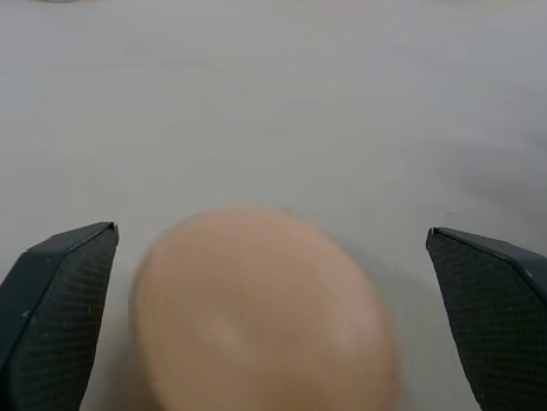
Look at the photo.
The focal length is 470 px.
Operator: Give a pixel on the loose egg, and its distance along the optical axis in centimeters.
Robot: (264, 335), 7.9 cm
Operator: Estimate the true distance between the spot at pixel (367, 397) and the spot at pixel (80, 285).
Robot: 5.3 cm.
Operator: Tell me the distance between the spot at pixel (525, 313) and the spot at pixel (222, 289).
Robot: 4.8 cm.
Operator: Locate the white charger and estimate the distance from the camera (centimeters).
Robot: No white charger visible.
